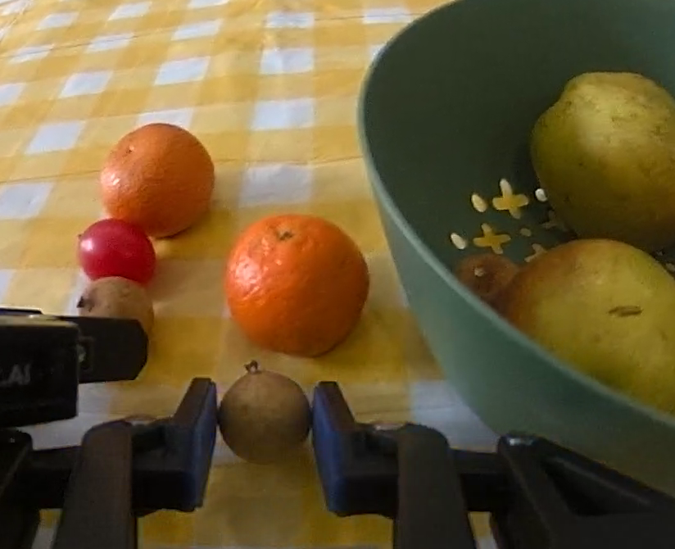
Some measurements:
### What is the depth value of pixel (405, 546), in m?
about 0.065m

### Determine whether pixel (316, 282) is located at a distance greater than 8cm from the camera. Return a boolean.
true

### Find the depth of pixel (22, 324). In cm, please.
about 10.8cm

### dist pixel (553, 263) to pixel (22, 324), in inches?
about 4.9in

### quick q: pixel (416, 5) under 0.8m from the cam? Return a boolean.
true

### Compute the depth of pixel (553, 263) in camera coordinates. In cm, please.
about 15.2cm

